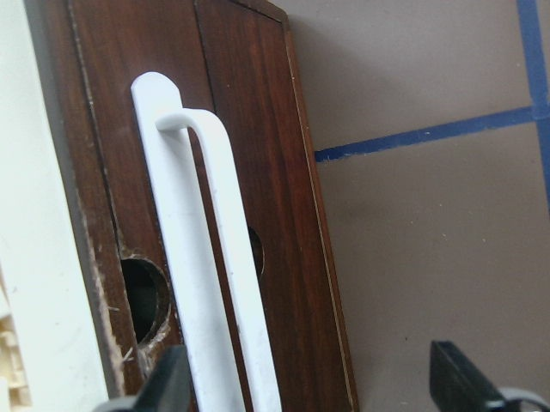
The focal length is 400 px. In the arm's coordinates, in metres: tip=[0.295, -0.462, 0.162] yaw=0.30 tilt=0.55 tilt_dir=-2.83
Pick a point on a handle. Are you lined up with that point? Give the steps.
Handle: pixel (168, 154)
Where the gripper would land: (408, 261)
Gap right in the picture ≈ -0.071 m
Gap up in the picture ≈ 0.081 m
Picture right, in the arm's axes = (cos(yaw), sin(yaw)) = (cos(0.30), sin(0.30)) = (0.955, 0.296)
Picture up, in the arm's axes = (-sin(yaw), cos(yaw)) = (-0.296, 0.955)
Move = gap right × picture right + gap up × picture up = -0.071 × (0.955, 0.296) + 0.081 × (-0.296, 0.955) = (-0.092, 0.056) m
Goal = tip + move = (0.295, -0.462) + (-0.092, 0.056) = (0.203, -0.406) m
Distance to move = √((-0.092)² + 0.056²) = 0.108 m
Lined up (within 0.02 m)? 0.108 ≥ 0.02, so no
